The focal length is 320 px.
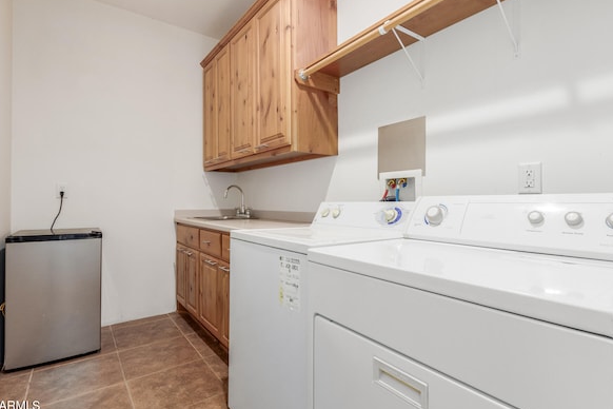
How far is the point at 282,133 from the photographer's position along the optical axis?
1864mm

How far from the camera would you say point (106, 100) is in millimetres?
2588

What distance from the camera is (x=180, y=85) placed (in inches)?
115

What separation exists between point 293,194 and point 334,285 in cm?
160

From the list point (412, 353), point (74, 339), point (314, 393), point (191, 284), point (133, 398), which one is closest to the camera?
point (412, 353)

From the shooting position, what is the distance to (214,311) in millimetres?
2037

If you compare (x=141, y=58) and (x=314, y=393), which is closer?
(x=314, y=393)

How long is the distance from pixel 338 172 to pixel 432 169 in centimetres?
65

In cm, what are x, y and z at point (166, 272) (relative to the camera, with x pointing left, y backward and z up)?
(127, -287, -62)

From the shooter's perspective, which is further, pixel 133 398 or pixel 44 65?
pixel 44 65

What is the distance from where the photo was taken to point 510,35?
119 cm

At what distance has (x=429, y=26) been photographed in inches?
55.5

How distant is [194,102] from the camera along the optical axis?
3.00 m

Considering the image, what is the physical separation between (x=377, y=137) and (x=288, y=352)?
47.0 inches

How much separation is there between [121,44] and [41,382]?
250 cm

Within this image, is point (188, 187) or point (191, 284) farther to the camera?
point (188, 187)

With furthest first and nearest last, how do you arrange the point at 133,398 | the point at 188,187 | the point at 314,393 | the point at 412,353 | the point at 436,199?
the point at 188,187 > the point at 133,398 > the point at 436,199 > the point at 314,393 > the point at 412,353

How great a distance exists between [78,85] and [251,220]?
5.66 ft

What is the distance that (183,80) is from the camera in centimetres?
295

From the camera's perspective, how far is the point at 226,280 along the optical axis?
6.14 feet

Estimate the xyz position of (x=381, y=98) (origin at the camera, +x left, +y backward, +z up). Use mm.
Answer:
(-410, -1729, 578)

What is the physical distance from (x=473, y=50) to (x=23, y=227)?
9.92 feet

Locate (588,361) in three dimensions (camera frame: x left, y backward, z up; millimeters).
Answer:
(-380, -434, -211)
